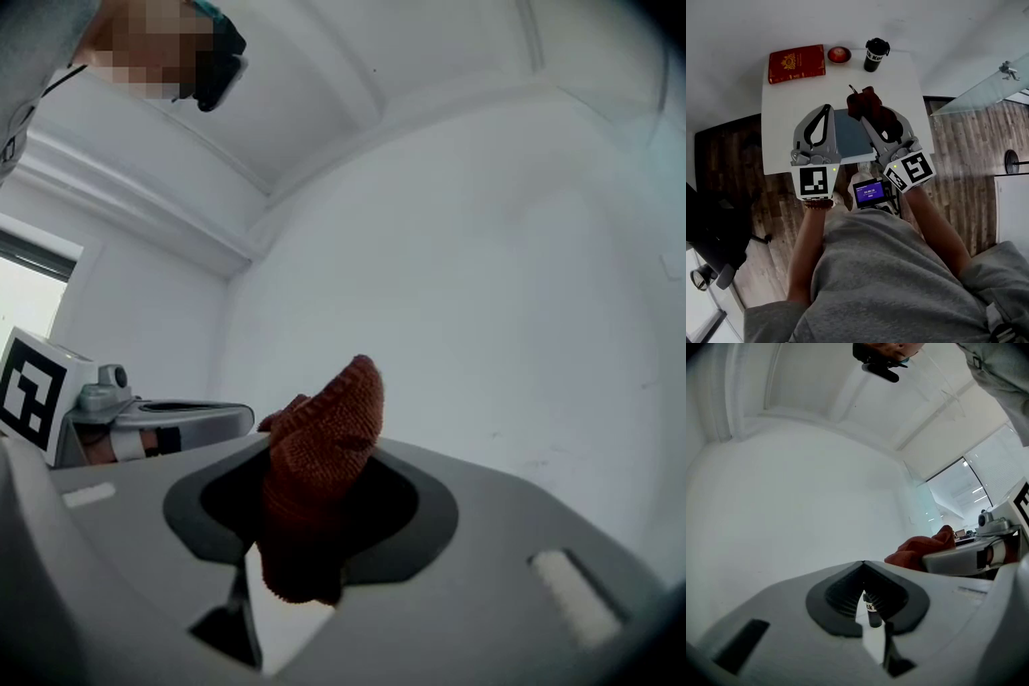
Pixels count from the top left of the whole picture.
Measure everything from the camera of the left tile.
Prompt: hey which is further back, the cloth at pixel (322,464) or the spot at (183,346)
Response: the spot at (183,346)

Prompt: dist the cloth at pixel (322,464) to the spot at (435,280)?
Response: 69.5 centimeters

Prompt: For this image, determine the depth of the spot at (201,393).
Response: 121.0 centimeters

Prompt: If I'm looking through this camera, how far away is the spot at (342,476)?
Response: 7.1 centimeters

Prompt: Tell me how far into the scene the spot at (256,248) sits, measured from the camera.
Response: 121.9 centimeters

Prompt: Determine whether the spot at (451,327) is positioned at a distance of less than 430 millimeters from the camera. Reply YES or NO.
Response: NO

